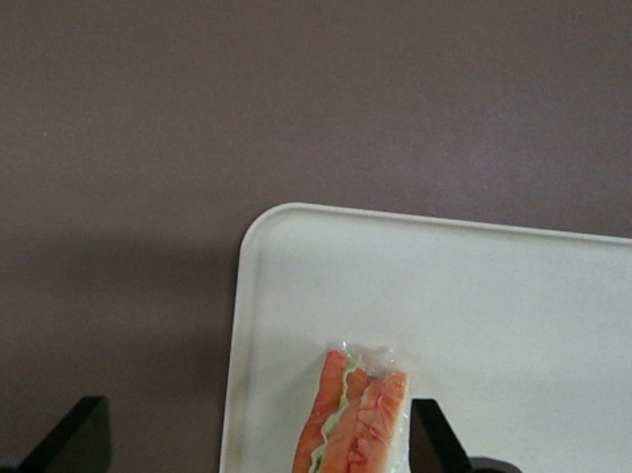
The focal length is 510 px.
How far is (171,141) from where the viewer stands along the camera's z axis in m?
0.315

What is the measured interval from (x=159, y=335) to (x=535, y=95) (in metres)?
0.275

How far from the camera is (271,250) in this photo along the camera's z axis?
1.031 feet

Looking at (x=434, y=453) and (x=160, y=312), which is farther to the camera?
(x=160, y=312)

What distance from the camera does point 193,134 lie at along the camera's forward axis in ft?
1.032

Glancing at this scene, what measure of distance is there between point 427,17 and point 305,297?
0.606 ft

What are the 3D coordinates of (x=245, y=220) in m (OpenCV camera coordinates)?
(-0.044, -0.010, 0.317)

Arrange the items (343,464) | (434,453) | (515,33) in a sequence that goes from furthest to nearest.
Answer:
(515,33) > (343,464) > (434,453)

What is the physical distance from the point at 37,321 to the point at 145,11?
0.208m

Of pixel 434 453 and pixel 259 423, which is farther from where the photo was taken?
pixel 259 423

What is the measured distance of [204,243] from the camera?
318 mm

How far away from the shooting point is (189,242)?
318 mm

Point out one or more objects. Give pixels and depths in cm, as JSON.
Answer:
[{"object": "brown worktop", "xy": [139, 117], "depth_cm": 31.5}, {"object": "sandwich", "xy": [350, 453], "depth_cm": 24.9}, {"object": "tray", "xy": [536, 301], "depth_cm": 31.4}]

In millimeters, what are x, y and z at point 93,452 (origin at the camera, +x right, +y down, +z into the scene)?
(-60, 59, 135)

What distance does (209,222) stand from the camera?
0.317m

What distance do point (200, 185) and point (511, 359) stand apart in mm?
221

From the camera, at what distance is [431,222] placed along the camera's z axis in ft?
1.023

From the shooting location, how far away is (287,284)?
0.316 m
